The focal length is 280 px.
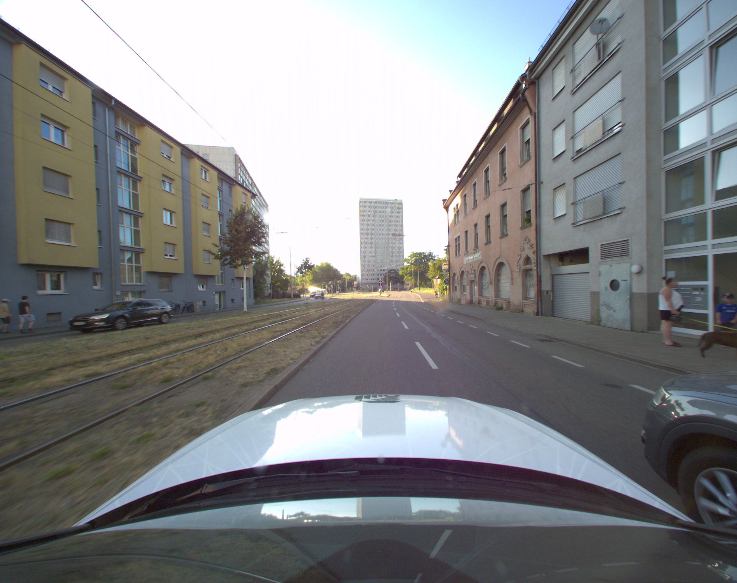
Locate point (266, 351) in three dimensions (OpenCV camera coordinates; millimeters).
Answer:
(-2574, 1462, 6625)

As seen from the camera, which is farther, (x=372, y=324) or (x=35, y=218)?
(x=35, y=218)

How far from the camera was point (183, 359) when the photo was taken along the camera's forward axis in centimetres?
576

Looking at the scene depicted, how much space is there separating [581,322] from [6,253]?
2729 cm

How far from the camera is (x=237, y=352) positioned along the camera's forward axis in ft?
20.9

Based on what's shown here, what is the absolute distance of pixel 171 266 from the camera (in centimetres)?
2347

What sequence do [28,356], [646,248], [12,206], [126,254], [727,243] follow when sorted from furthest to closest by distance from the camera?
1. [126,254]
2. [12,206]
3. [646,248]
4. [727,243]
5. [28,356]

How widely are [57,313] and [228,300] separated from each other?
54.3 ft

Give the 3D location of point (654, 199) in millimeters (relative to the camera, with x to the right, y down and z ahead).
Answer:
(8745, -2757, 8576)

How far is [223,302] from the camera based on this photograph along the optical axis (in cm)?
3210

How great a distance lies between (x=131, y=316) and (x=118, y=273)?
25.5ft

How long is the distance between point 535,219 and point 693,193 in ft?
19.7

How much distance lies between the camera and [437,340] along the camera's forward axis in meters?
8.85

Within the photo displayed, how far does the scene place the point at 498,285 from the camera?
20190mm

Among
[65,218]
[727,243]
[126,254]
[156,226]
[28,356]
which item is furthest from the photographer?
[156,226]

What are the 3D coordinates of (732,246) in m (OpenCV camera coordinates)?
(8.97, -1.08, 6.89)

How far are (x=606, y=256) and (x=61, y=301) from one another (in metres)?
27.4

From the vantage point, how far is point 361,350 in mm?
7316

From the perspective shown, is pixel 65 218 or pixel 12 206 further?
pixel 65 218

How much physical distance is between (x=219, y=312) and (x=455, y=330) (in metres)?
25.7

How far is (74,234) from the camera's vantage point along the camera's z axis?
1638 cm

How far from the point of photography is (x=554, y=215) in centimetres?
1289

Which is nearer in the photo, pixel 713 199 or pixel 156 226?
pixel 713 199
